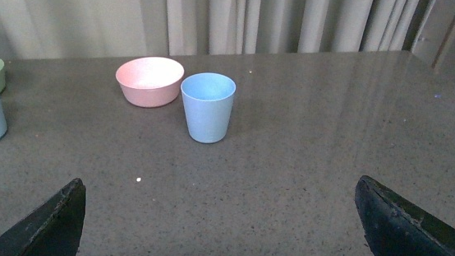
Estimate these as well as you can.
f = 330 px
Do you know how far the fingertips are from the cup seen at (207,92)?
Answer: About 40.3 centimetres
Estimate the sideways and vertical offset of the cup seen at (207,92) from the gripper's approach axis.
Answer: Right 1.3 centimetres, then down 15.5 centimetres
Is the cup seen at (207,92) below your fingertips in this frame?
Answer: No
